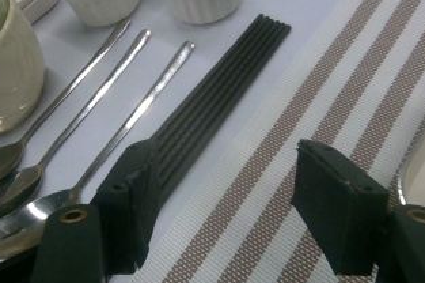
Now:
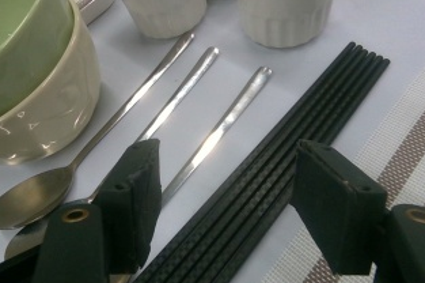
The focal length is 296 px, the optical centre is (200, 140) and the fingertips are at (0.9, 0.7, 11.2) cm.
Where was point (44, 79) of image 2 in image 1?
out of view
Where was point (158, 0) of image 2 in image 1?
out of view
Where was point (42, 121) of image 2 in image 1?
out of view
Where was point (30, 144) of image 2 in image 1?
out of view
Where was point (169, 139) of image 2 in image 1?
[107, 109]
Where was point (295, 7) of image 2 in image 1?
out of view
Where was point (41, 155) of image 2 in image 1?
out of view
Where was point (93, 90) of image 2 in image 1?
[35, 72]
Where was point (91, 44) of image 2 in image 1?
[30, 30]
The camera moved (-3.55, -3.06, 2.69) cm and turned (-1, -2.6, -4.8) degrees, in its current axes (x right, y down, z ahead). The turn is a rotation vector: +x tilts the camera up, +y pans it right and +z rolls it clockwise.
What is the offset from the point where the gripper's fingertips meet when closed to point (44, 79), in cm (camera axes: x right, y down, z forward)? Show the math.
Same point in image 1: out of view, so can't triangulate
Depth by eye ≈ 14.5 cm
Right of the camera = (x - centre x) * depth / focal length = (44 - 200) * 14.5 / 296 = -7.6 cm
Down from the camera = (y - centre y) * depth / focal length = (79 - 140) * 14.5 / 296 = -3.0 cm
Offset = (right, down, depth) - fingertips = (-7.6, -3.0, 14.5) - (0.9, 0.7, 11.2) = (-8.5, -3.7, 3.3) cm
Between the fingers? no
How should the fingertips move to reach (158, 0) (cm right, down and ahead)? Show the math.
Same point in image 1: out of view, so can't triangulate
Depth by eye ≈ 20.1 cm
Right of the camera = (x - centre x) * depth / focal length = (158 - 200) * 20.1 / 296 = -2.9 cm
Down from the camera = (y - centre y) * depth / focal length = (0 - 140) * 20.1 / 296 = -9.5 cm
Offset = (right, down, depth) - fingertips = (-2.9, -9.5, 20.1) - (0.9, 0.7, 11.2) = (-3.8, -10.2, 8.9) cm
Between the fingers? no
